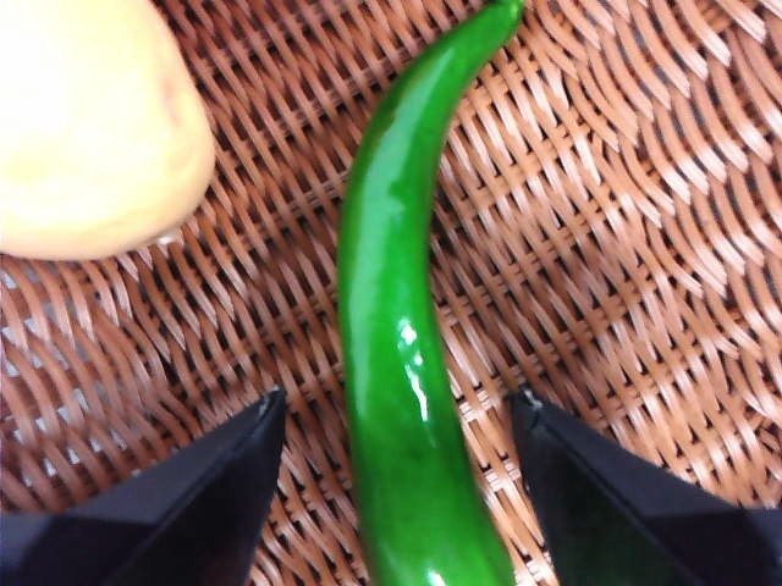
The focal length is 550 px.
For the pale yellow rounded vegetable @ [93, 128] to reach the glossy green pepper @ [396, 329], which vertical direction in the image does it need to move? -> Down
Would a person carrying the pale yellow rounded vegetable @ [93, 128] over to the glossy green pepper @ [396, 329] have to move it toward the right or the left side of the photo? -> Right
